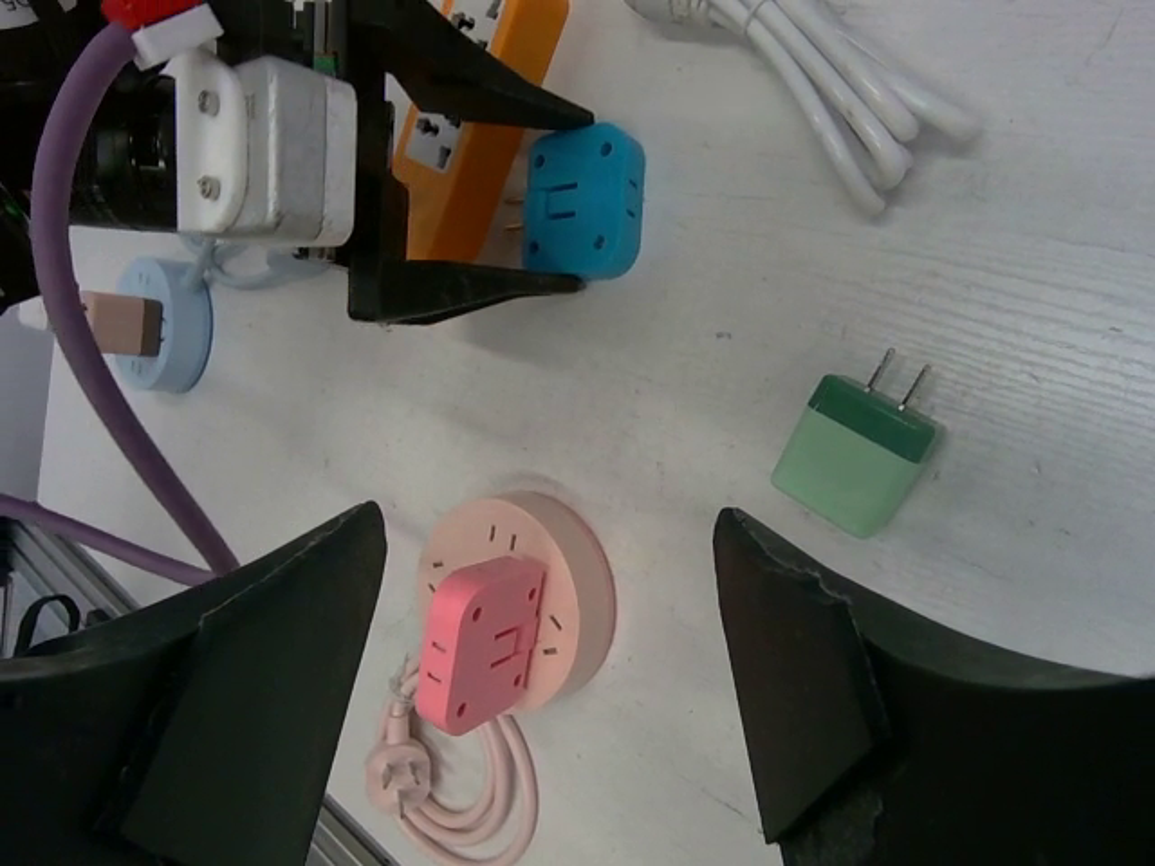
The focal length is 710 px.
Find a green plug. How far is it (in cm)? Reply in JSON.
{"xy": [852, 457], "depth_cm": 23.7}
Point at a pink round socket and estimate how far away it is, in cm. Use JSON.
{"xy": [574, 581], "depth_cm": 30.2}
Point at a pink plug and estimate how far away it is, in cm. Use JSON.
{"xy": [482, 639], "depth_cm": 27.6}
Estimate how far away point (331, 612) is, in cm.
11.7
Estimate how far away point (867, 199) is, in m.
0.238
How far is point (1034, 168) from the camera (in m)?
0.228
